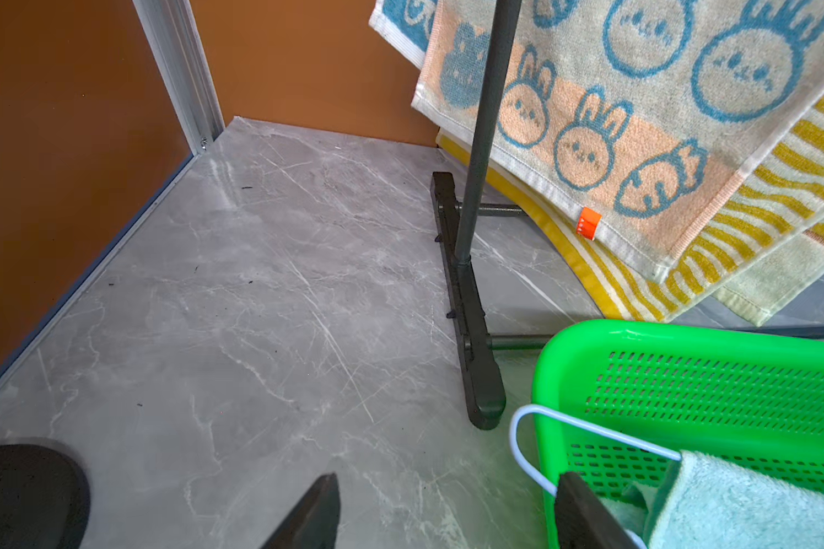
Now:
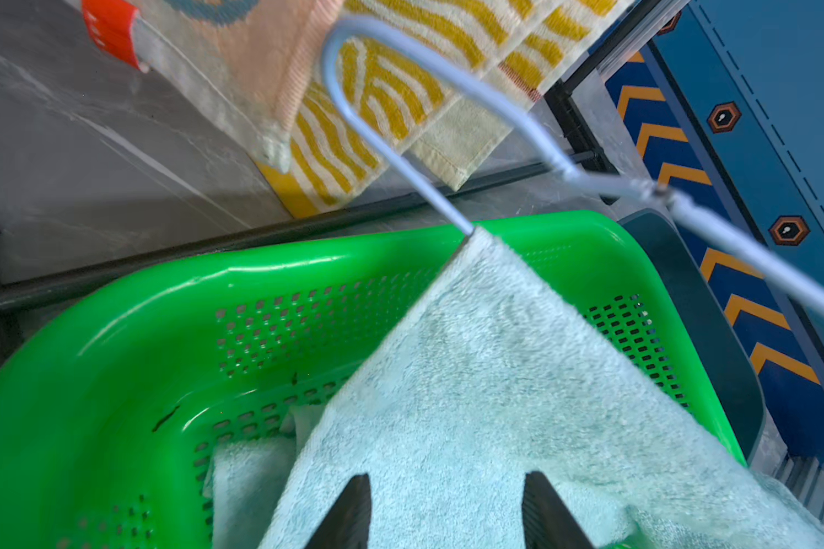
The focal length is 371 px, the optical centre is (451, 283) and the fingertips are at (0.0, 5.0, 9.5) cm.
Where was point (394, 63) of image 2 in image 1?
[712, 235]
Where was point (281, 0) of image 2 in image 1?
[686, 205]
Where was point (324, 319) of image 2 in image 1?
[656, 383]
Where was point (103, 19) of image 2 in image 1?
[587, 220]
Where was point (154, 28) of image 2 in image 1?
[605, 222]
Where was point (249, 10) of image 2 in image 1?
[662, 211]
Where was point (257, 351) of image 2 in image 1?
[609, 396]
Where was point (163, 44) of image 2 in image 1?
[607, 228]
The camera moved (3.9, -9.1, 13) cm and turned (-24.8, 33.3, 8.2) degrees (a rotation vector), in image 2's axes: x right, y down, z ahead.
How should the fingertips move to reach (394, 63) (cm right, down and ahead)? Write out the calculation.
Match in image 1: (712, 235)
Lens distortion: small
Without the rotation = (712, 235) rotated by (24.8, -33.3, -8.2) degrees = (459, 53)
Shift in x = 459 - 394 = 65 px
Pixels from centre = 459 - 451 = 8 px
Depth = (focal length * move right - pixels from centre * move ahead) / shift = (371 * 3.9 - 8 * 13) / 65 = (1446.9 - 104) / 65 = 1342.9 / 65 = 20.7 cm
Right of the camera ≈ -3.2 cm
Down from the camera ≈ -11.5 cm
From the fingertips = (right, down, depth) - fingertips = (-3.2, -11.5, 20.7) - (0.0, 5.0, 9.5) = (-3.2, -16.5, 11.2) cm
Is that point where the fingertips would close? no
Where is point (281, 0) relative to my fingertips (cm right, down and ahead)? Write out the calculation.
Match in image 1: (686, 205)
Lens distortion: small
Without the rotation = (686, 205) rotated by (24.8, -33.3, -8.2) degrees = (437, 15)
Shift in x = 437 - 281 = 156 px
Pixels from centre = 437 - 451 = -14 px
Depth = (focal length * move right - pixels from centre * move ahead) / shift = (371 * 3.9 - (-14) * 13) / 156 = (1446.9 - (-182)) / 156 = 1628.9 / 156 = 10.4 cm
Right of the camera ≈ -4.7 cm
Down from the camera ≈ -7.4 cm
From the fingertips = (right, down, depth) - fingertips = (-4.7, -7.4, 10.4) - (0.0, 5.0, 9.5) = (-4.7, -12.4, 0.9) cm
Is that point where the fingertips would close? no
